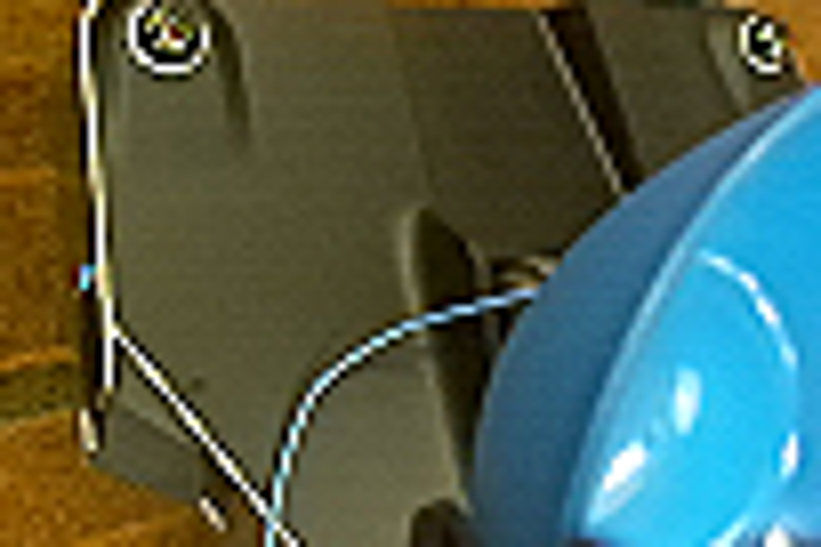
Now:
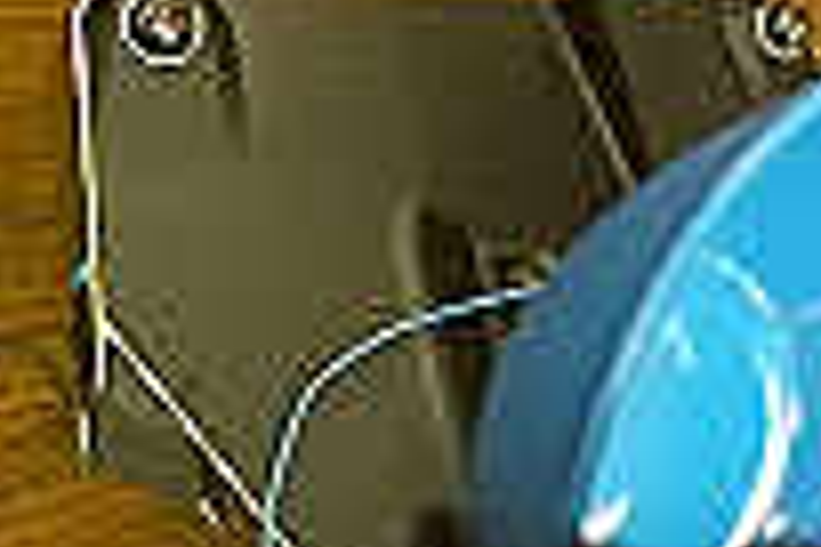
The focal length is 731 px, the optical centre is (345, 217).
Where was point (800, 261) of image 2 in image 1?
moved
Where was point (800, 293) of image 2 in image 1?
moved
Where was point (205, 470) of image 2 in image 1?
on the gripper
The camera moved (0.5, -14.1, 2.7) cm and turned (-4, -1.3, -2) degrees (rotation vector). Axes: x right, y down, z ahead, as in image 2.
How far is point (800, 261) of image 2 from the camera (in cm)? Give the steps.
Match in image 1: it moved, so can't triangulate
Depth ≈ 16.3 cm
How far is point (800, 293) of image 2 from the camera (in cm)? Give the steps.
Match in image 1: it moved, so can't triangulate
Depth ≈ 16.8 cm
